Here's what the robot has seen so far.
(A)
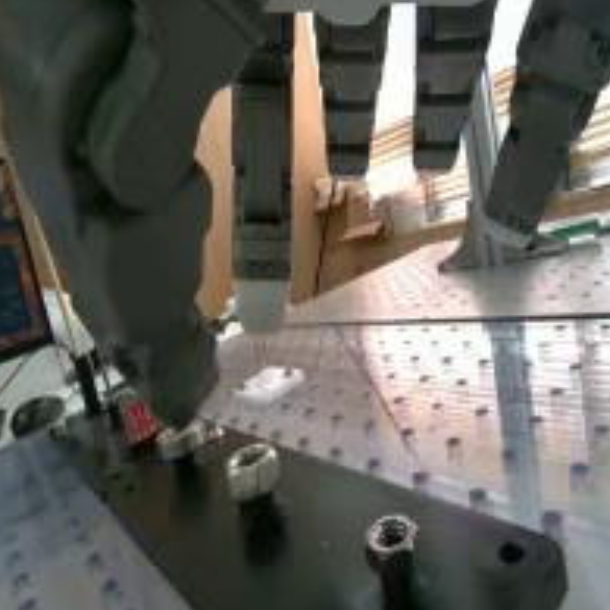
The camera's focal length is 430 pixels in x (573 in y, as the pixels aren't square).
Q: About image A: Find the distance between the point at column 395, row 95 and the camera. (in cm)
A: 298.3
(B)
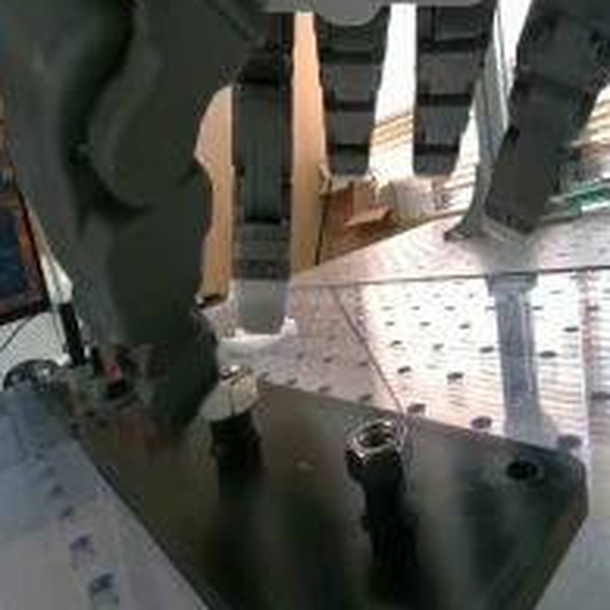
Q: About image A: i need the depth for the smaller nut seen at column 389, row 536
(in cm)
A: 10.8
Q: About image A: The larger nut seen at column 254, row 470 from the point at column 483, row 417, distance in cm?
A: 10.3
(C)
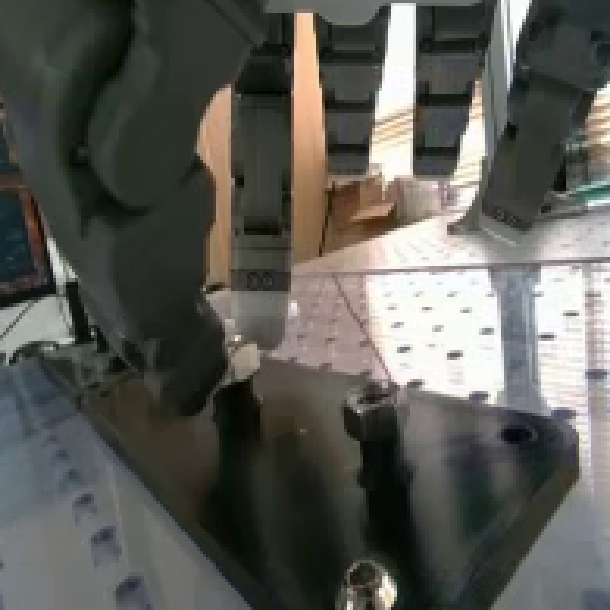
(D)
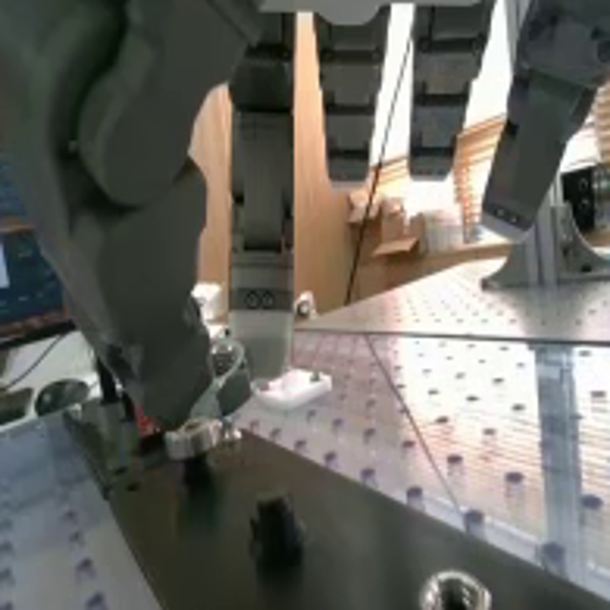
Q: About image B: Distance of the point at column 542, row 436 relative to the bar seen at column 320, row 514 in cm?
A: 6.2
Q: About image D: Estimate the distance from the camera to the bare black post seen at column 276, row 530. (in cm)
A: 12.5
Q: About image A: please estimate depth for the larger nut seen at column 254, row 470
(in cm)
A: 15.1
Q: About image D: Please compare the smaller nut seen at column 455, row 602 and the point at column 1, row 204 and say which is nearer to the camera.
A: smaller nut seen at column 455, row 602
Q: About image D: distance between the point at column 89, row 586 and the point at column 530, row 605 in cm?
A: 13.6
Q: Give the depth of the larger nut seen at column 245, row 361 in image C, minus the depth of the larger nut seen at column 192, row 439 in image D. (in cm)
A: -3.9
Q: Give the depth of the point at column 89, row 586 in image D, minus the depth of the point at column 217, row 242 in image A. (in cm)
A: -271.0
